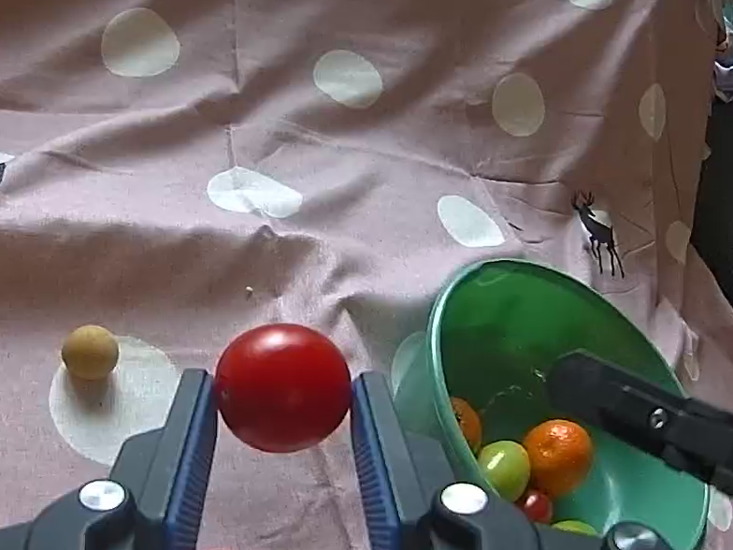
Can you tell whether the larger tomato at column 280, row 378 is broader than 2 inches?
no
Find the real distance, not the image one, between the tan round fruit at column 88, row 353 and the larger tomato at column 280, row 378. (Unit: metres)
0.171 metres
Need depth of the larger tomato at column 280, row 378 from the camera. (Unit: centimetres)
11.3 centimetres
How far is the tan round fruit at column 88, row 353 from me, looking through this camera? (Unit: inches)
10.0 inches
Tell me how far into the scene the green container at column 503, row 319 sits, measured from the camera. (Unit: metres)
0.358 metres
